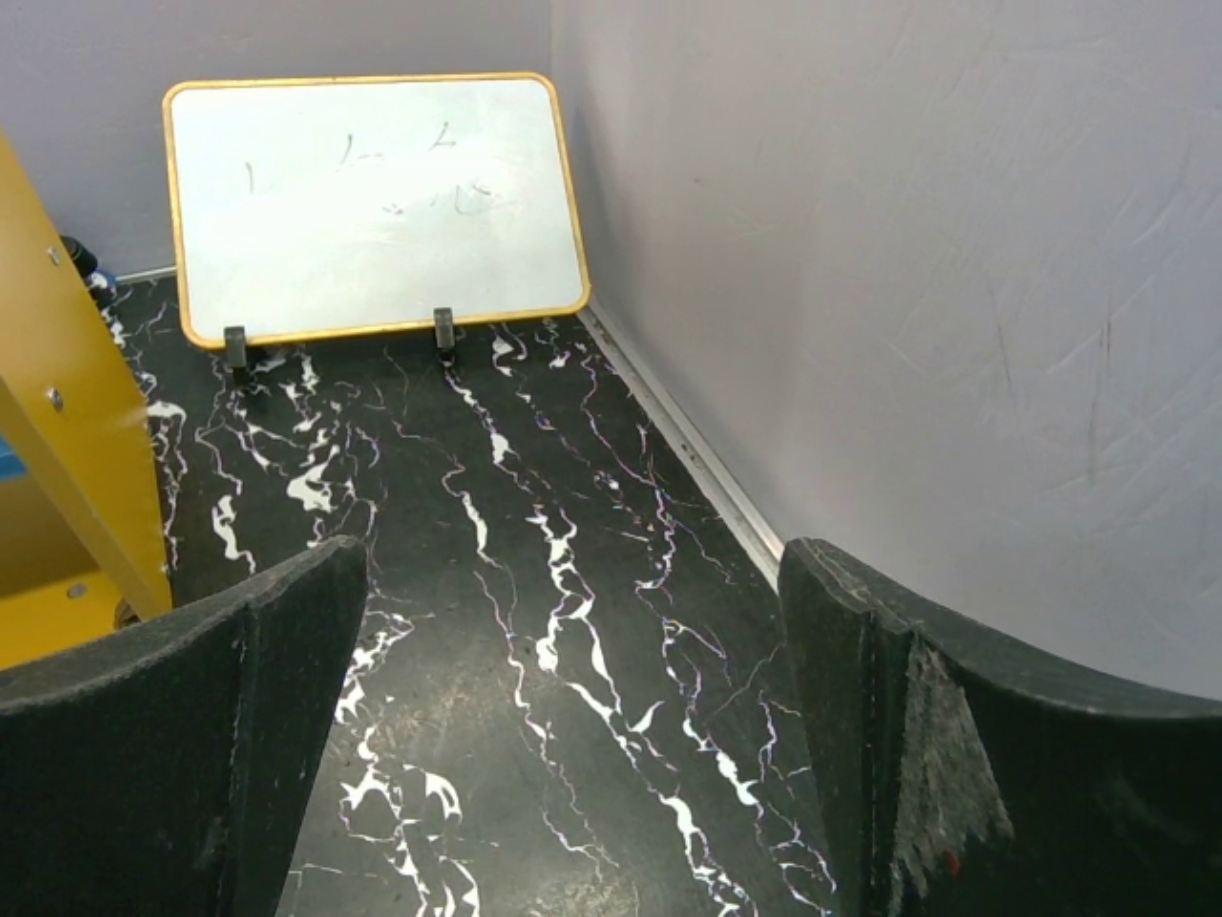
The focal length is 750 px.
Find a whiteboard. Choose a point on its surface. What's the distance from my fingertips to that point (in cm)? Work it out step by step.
Where the fingertips would meet: pixel (571, 550), depth ≈ 14.9 cm
Whiteboard: pixel (363, 205), depth ≈ 56.9 cm
Ahead = object depth - fingertip depth = 56.9 - 14.9 = 42.0 cm
Right of the fingertips ≈ -18.1 cm
Down from the fingertips ≈ -21.5 cm
Distance = sqrt(ahead^2 + right^2 + down^2) = sqrt(42.0^2 + (-18.1)^2 + (-21.5)^2) = 50.5 cm
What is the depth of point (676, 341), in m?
0.577
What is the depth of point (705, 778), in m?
0.372
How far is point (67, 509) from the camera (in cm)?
32.9
